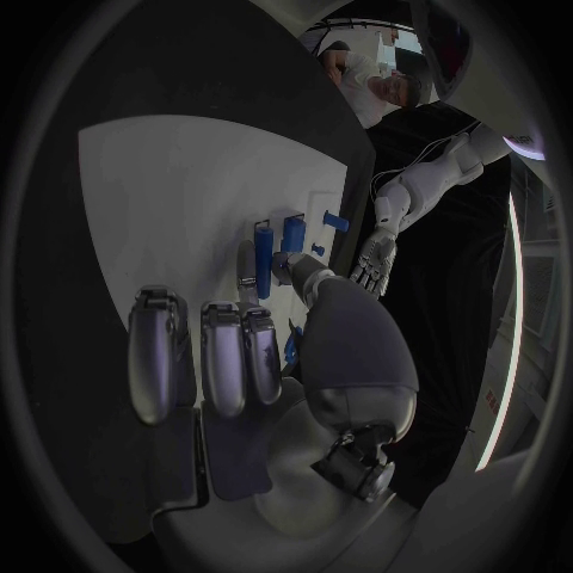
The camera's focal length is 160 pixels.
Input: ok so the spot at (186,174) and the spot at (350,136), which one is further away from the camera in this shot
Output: spot at (350,136)
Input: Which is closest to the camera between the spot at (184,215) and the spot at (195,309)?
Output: spot at (184,215)
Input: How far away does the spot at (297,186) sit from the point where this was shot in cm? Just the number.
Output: 18.4
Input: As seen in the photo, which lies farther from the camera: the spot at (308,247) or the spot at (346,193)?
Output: spot at (346,193)
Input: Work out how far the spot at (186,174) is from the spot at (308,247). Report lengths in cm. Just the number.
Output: 20.1
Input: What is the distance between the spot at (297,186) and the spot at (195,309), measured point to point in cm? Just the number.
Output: 15.9
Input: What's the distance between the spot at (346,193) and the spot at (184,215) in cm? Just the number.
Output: 36.9
